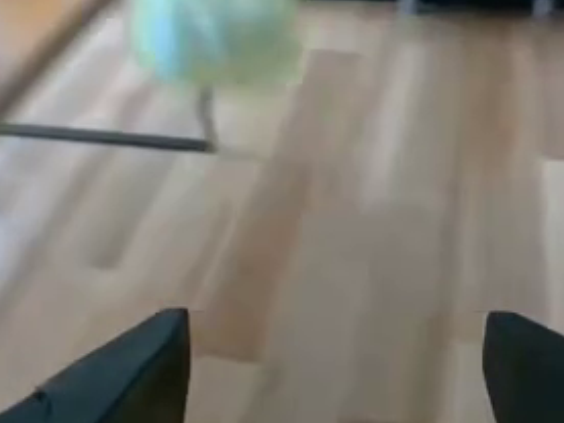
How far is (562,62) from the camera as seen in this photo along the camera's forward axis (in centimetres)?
48.0

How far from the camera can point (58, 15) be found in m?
0.266

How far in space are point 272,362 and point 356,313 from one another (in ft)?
0.161

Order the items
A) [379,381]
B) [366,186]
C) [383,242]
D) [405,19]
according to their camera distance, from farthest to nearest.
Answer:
1. [405,19]
2. [366,186]
3. [383,242]
4. [379,381]

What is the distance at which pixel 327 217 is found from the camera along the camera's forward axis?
14.94 inches

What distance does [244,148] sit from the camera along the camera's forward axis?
17.12 inches

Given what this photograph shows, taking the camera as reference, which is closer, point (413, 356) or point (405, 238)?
point (413, 356)

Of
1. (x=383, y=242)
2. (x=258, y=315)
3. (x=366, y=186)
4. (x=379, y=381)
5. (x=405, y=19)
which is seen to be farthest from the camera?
(x=405, y=19)

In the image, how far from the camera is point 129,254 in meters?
0.372

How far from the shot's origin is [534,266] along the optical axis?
1.114 ft

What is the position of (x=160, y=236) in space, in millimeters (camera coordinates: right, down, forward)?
(-70, 14, 381)

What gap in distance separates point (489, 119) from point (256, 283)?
0.201 m

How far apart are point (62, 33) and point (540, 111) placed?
0.312 m

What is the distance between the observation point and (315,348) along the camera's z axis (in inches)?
12.33

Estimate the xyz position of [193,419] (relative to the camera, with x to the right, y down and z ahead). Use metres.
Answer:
(-0.039, 0.092, 0.291)

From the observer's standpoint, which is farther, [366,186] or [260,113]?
[260,113]

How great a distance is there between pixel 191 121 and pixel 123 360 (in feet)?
1.288

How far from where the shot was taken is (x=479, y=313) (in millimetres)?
320

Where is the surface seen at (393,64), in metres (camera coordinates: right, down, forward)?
(0.083, -0.110, 0.498)

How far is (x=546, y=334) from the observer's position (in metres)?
0.095

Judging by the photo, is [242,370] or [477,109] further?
[477,109]

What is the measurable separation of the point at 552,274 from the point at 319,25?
1.004 ft

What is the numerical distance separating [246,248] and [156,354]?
0.282 m
